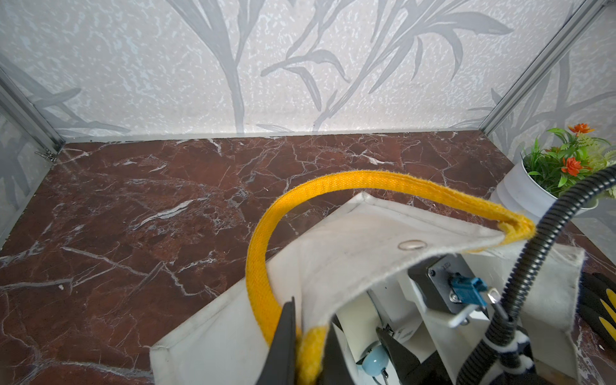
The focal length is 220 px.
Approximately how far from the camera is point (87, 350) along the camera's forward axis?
26.3 cm

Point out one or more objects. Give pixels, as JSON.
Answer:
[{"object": "yellow strap", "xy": [383, 182]}]

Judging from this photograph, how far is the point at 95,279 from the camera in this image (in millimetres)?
308

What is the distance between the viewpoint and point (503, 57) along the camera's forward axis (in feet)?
1.903

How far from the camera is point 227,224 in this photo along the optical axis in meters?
0.388

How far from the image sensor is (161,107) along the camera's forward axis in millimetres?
473

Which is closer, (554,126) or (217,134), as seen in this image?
(217,134)

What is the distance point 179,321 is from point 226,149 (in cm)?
32.6

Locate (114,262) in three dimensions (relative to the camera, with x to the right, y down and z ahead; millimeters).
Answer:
(-290, 101, 324)

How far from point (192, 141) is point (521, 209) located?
0.705 meters

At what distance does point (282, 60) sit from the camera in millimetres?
460

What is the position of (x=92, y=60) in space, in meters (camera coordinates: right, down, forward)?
(-0.384, -0.220, 0.386)

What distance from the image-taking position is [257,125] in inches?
21.99

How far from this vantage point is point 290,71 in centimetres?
48.0

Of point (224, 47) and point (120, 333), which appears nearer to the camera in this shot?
point (120, 333)

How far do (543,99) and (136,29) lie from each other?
988 mm

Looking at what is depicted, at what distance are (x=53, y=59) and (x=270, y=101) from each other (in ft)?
1.254

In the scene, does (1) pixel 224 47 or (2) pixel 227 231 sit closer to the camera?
(2) pixel 227 231
